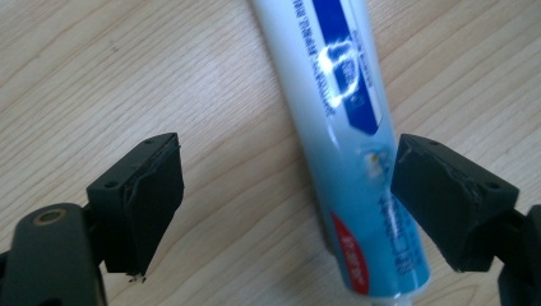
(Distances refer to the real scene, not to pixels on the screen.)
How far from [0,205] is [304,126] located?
0.16m

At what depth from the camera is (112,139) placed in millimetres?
136

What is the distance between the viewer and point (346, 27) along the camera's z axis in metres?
0.11

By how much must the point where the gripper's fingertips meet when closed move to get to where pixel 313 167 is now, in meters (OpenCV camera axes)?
(0.009, 0.004, 0.008)

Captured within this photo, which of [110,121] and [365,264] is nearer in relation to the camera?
[365,264]

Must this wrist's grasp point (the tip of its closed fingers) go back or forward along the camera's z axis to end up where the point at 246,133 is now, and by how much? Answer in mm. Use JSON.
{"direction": "forward", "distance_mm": 26}

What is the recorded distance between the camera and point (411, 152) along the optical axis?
8.7 cm

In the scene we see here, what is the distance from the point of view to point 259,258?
0.476 ft

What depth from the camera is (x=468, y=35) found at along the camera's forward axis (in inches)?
5.26

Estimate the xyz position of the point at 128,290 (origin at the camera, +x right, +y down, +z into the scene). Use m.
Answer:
(-0.076, 0.073, 0.146)

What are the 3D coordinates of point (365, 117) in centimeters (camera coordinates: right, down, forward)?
(3.6, -1.4, 10.6)

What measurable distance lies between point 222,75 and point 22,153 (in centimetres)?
10.7

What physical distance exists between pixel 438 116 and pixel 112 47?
0.16 m

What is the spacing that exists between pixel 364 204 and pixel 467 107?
0.267 ft

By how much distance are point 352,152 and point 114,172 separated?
0.264ft

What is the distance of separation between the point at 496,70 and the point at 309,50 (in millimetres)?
101

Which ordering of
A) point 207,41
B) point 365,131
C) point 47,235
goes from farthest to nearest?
point 207,41 → point 365,131 → point 47,235

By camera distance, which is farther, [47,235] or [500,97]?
[500,97]

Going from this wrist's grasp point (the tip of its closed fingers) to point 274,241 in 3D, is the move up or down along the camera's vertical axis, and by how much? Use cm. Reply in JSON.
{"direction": "down", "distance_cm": 4.4}

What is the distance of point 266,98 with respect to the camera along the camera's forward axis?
135 mm

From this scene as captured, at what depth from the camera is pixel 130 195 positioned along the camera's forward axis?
6.9 cm

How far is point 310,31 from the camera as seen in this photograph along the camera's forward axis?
107mm

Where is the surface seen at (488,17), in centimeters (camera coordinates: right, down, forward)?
(10.5, -6.6, 13.3)

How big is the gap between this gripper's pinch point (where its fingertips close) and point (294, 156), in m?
0.03

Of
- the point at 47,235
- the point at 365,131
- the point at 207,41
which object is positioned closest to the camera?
the point at 47,235

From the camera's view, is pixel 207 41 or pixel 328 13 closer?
pixel 328 13

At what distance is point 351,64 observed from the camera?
0.351 feet
